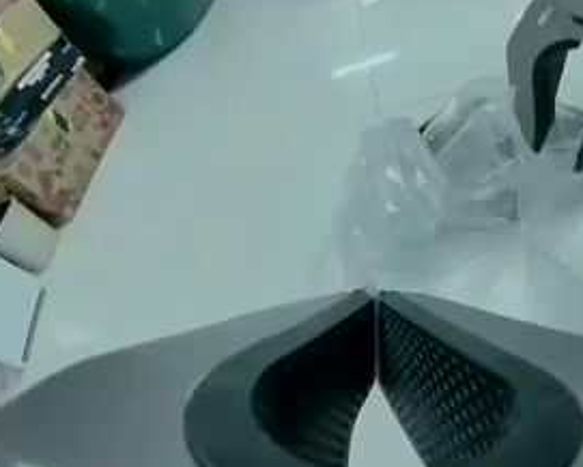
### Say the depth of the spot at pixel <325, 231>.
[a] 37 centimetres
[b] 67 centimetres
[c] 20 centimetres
[b]

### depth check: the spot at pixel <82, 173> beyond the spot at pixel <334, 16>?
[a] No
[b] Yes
[b]

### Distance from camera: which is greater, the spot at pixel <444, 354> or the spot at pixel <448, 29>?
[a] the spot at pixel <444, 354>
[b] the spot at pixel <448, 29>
[b]

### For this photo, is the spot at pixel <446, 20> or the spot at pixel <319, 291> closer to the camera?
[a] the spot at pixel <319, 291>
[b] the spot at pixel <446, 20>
[a]

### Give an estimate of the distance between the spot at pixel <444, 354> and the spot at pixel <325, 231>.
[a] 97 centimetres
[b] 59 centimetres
[b]

